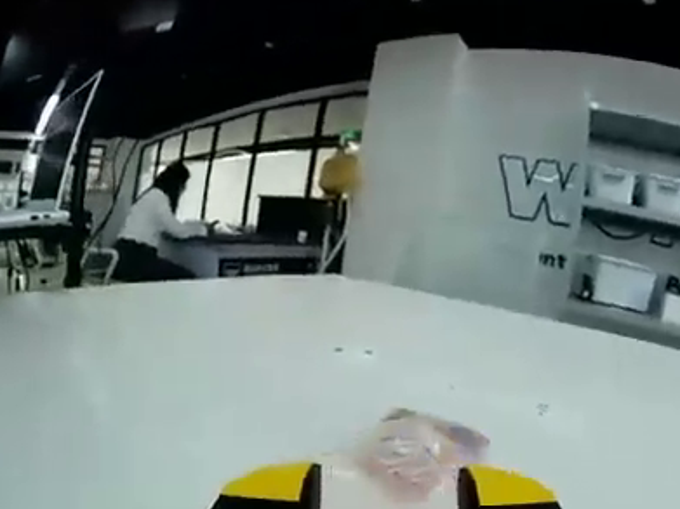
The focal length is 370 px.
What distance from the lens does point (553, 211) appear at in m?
2.222

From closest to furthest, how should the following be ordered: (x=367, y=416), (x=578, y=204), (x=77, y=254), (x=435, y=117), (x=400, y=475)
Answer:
1. (x=400, y=475)
2. (x=367, y=416)
3. (x=77, y=254)
4. (x=578, y=204)
5. (x=435, y=117)

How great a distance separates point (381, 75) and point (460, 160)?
0.989 meters

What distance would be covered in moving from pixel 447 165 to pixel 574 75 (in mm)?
1269

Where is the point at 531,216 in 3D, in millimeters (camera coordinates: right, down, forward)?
(1317, -296, 2312)

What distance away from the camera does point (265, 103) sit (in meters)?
4.454

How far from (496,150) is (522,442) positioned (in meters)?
2.590

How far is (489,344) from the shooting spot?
1.722 feet

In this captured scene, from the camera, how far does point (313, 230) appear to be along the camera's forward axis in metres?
2.804

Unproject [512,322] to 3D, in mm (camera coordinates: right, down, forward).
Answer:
(369, 141, 721)

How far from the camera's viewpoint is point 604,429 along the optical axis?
0.792ft

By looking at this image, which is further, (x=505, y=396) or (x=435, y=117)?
(x=435, y=117)

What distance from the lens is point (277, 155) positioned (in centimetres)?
432.2

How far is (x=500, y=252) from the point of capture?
3.789 ft

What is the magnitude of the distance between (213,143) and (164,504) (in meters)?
5.471

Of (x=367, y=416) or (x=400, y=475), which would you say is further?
(x=367, y=416)

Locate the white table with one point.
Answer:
(63, 423)

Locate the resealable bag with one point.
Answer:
(414,449)

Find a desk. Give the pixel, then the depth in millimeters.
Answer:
(251, 259), 2391 millimeters

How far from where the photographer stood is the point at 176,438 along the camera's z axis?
20.0 centimetres
